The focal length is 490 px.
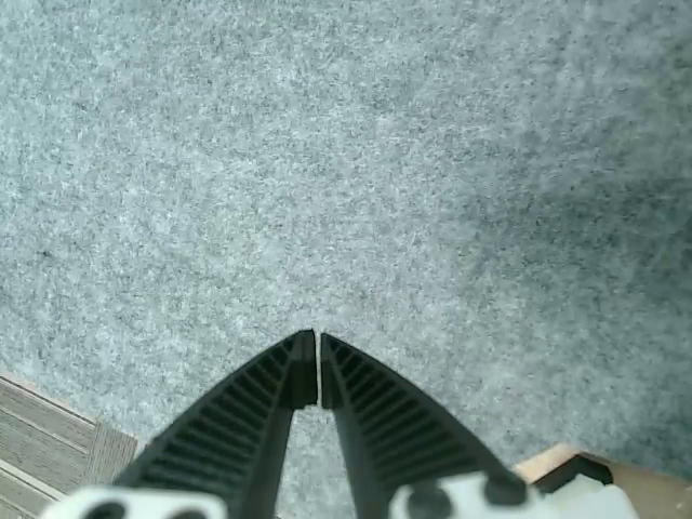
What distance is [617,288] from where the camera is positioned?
0.19m

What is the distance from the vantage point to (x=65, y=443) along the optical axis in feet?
3.86

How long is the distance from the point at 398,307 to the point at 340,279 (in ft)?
0.10

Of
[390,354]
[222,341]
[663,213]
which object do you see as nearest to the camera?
[663,213]

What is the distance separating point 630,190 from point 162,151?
20.7cm

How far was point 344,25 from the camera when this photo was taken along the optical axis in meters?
0.21

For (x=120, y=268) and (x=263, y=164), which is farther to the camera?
(x=120, y=268)

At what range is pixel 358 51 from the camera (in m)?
0.21

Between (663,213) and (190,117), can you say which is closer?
(663,213)

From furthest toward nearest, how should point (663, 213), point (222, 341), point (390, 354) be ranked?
1. point (222, 341)
2. point (390, 354)
3. point (663, 213)

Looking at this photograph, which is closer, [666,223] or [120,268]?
[666,223]

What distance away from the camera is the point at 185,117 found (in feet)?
0.77

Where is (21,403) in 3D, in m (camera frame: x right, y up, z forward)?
(-0.809, -0.360, 1.223)

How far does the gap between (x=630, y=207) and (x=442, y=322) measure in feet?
0.28

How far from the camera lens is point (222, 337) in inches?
9.61

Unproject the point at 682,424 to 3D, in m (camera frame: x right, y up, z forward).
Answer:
(0.133, -0.064, 0.191)

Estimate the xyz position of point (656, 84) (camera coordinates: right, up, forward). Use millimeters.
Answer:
(116, 65, 181)

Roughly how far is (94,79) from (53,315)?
0.13 metres

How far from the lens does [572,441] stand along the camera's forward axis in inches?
7.88

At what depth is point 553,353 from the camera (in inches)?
7.86

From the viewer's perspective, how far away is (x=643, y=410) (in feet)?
0.63

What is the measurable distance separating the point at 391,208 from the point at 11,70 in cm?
21.8

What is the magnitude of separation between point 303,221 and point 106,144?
4.41 inches
